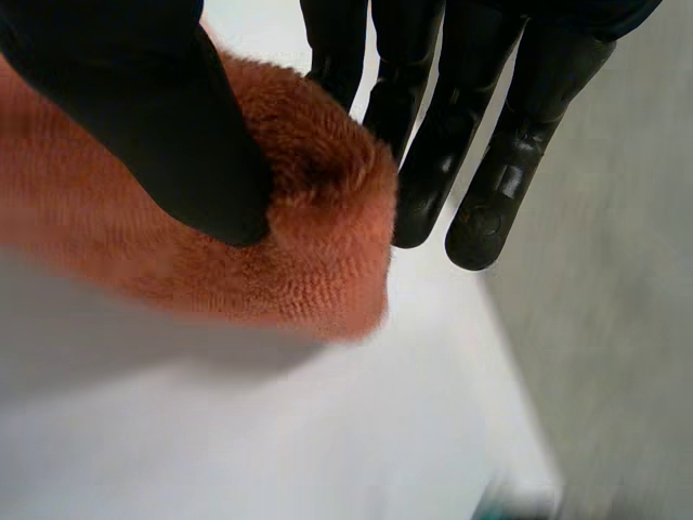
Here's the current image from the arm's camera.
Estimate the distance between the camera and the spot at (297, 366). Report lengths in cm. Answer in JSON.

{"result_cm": 24.1}

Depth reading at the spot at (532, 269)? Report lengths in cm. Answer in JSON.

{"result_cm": 55.4}

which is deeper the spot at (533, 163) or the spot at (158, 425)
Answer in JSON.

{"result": "spot at (158, 425)"}

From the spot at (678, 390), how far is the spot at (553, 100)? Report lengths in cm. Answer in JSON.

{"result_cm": 53.2}

